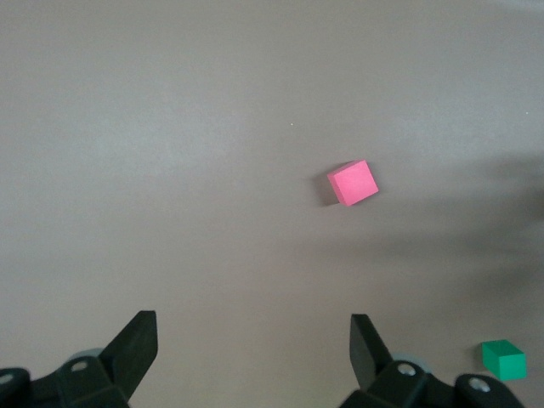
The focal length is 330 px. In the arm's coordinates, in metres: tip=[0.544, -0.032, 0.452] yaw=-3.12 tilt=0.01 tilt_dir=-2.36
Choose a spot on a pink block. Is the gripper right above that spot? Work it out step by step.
Pink block: at (352, 180)
Spot straight below the gripper: (268, 220)
Gap right in the picture ≈ 0.144 m
Gap up in the picture ≈ 0.073 m
Picture right, in the arm's axes = (cos(yaw), sin(yaw)) = (cos(-3.12), sin(-3.12)) = (-1.000, -0.022)
Picture up, in the arm's axes = (-sin(yaw), cos(yaw)) = (0.022, -1.000)
Move = gap right * picture right + gap up * picture up = 0.144 * (-1.000, -0.022) + 0.073 * (0.022, -1.000) = (-0.142, -0.076) m
Goal = tip + move = (0.544, -0.032) + (-0.142, -0.076) = (0.402, -0.108) m
Length of the move = sqrt((-0.142)^2 + (-0.076)^2) = 0.161 m
Lined up (within 0.02 m)? 0.161 >= 0.02, so no
